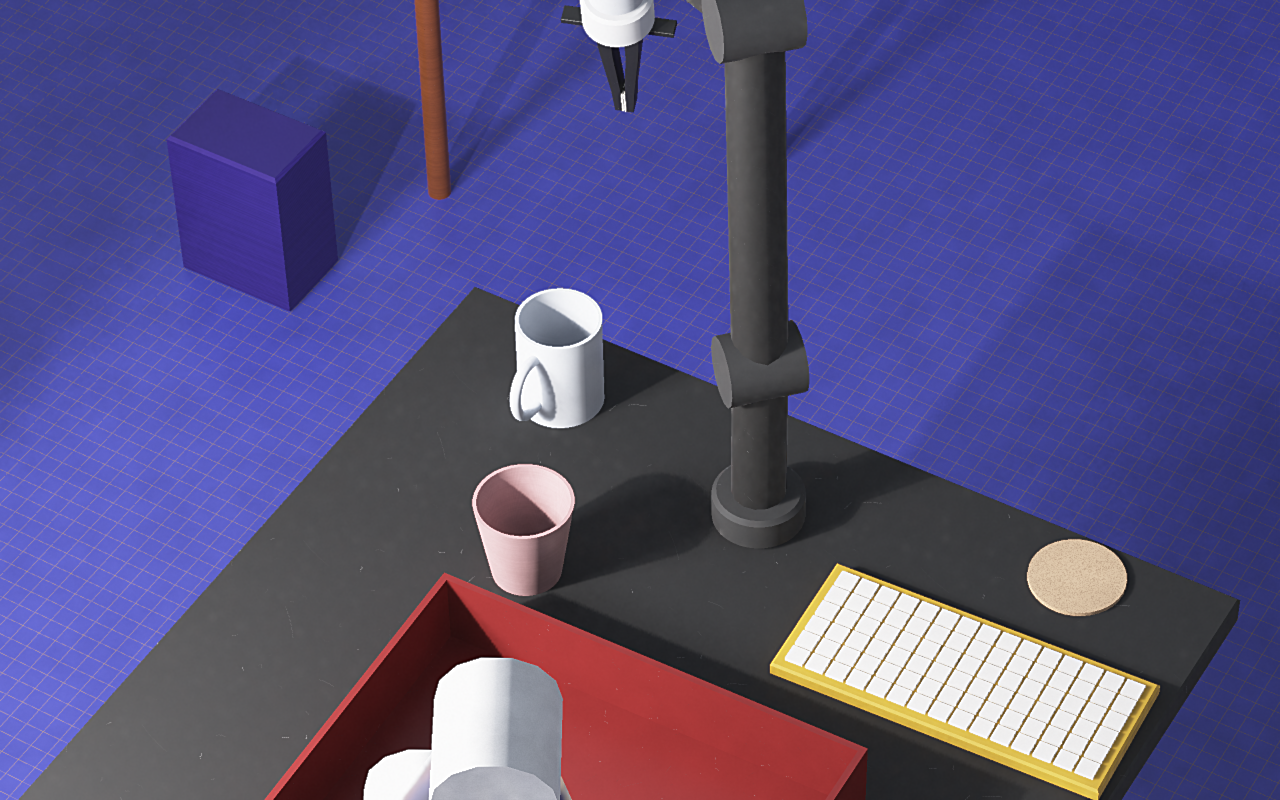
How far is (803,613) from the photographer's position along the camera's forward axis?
11.074ft

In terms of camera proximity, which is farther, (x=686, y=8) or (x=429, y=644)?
(x=686, y=8)

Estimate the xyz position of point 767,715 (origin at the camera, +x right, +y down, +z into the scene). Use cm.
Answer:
(10.4, 25.7, 320.3)

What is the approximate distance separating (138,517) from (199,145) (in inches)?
17.37

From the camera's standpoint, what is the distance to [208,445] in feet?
14.599

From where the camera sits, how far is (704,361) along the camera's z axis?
4.533 metres

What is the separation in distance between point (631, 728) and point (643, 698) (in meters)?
0.029

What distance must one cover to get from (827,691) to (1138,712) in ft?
0.853

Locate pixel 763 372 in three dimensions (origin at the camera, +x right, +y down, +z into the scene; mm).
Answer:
(103, -23, 3289)

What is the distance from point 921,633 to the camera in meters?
3.335

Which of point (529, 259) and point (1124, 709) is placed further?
point (529, 259)

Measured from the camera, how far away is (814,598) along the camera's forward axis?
3371 mm

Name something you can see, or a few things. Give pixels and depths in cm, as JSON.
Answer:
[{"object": "mug", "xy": [558, 359], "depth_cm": 347.3}, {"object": "cup", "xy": [524, 526], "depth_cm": 342.0}]

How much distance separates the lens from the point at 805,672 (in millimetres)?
3311

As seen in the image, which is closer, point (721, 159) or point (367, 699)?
point (367, 699)

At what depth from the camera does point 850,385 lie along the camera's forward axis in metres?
4.502

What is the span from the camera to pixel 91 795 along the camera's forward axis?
324.7cm

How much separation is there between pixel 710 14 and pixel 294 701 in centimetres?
69.8
